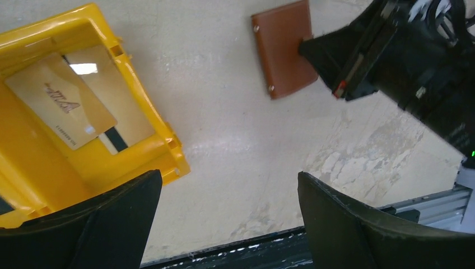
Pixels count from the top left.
[request] From the gripper's fingertips, what is the position of the tan card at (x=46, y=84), in inches? Axes: x right, y down, z forward.
[reply] [-7.1, -2.9, 3.2]
